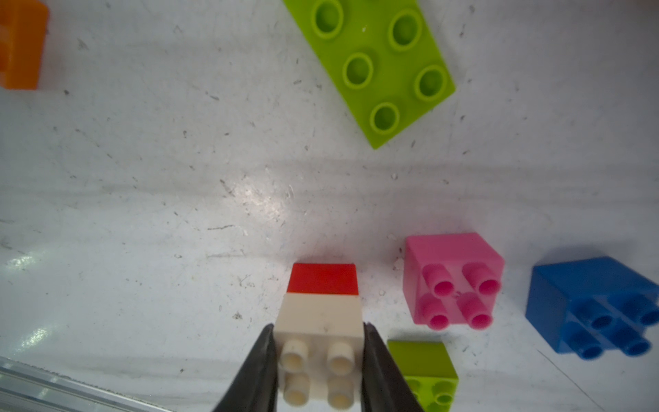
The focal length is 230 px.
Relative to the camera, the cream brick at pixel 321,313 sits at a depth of 8 centimeters.
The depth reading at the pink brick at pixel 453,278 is 9 centimeters.
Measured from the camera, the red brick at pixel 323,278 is 10 centimeters away.
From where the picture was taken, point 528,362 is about 13 centimeters away.
